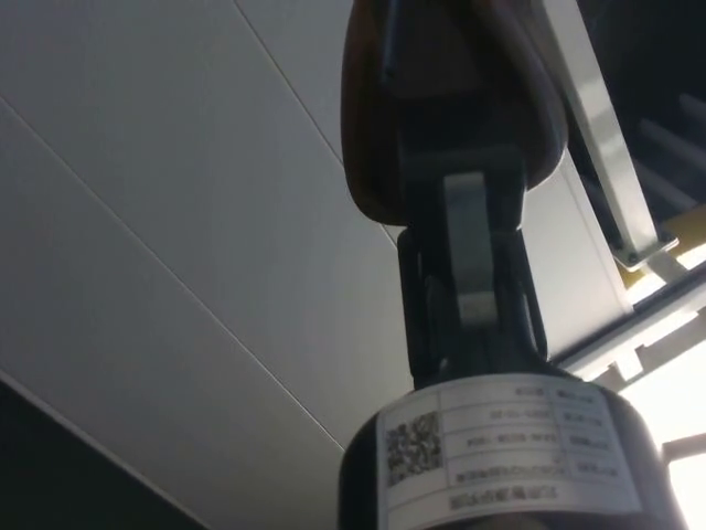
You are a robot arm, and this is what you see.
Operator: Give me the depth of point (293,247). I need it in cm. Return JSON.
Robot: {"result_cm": 106.8}
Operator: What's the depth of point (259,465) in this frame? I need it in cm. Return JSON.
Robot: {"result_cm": 135.9}
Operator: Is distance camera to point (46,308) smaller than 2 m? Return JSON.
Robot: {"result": true}
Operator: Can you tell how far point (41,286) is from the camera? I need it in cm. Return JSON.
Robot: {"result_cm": 103.5}
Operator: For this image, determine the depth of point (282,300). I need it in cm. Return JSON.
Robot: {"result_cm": 112.8}
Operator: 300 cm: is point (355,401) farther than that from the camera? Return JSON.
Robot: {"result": false}
